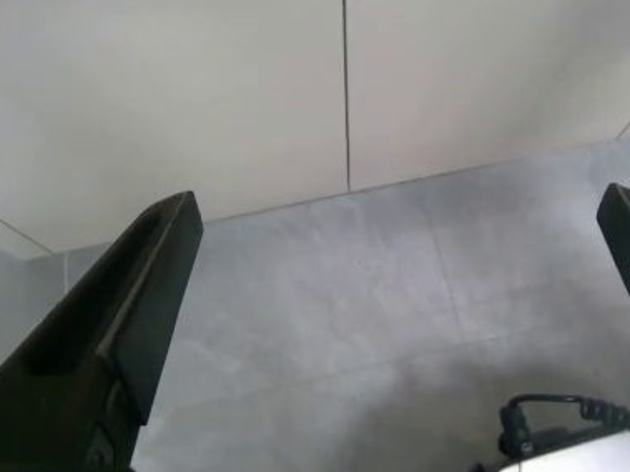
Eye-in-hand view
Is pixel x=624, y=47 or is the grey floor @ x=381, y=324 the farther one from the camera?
the grey floor @ x=381, y=324
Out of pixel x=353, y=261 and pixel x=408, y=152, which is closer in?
pixel x=408, y=152
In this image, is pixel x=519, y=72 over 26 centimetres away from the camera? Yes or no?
yes
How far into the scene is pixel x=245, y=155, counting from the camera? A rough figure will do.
61 centimetres
